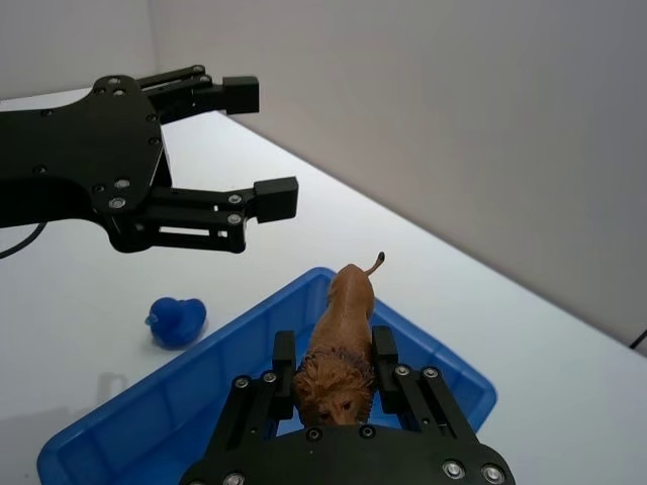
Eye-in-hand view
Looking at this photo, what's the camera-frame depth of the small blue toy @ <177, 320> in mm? 352 mm
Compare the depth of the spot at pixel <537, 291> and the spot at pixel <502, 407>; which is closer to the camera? the spot at pixel <502, 407>
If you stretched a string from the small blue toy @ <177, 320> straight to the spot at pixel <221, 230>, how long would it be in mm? 229 mm
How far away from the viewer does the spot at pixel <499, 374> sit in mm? 385 mm
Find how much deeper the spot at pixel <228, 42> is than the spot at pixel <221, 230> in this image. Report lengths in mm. 523 mm
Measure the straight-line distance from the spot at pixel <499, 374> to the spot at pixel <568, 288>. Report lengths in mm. 153 mm
